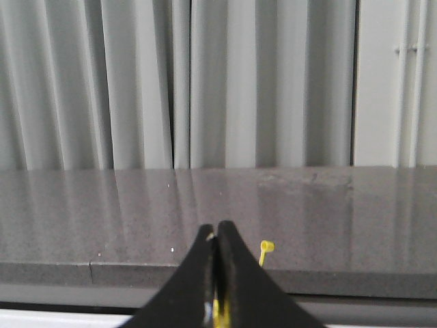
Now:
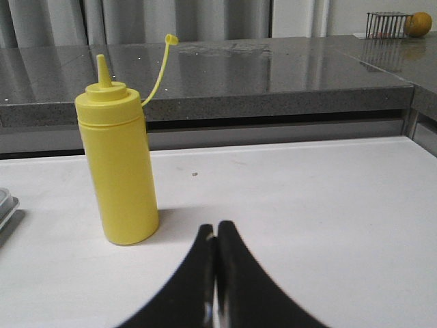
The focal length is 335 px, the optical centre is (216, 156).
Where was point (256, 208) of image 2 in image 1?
out of view
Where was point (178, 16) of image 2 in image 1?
[258, 143]
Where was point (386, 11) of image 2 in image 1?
out of view
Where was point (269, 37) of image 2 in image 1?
[351, 163]
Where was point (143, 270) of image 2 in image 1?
out of view
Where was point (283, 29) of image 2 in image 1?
[366, 157]
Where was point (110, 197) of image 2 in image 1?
out of view
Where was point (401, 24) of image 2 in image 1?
out of view
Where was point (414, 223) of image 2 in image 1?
out of view
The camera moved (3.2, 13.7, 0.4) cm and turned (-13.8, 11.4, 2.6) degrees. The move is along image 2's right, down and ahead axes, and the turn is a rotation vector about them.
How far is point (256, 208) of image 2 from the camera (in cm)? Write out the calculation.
In image 1: out of view, so can't triangulate
Depth ≈ 44.0 cm
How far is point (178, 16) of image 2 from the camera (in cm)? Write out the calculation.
In image 1: (258, 143)
Lens distortion: small
Without the rotation = (258, 143) rotated by (13.8, -11.4, -2.6) degrees = (189, 59)
Shift in y = 59 - 16 = 43 px
Pixels from centre = 59 - 156 = -97 px
Depth = (focal length · move down - pixels from centre · move ahead) / shift = (335 · 13.7 - (-97) · 0.4) / 43 = (4589.5 - (-38.8)) / 43 = 4628.3 / 43 = 107.6 cm
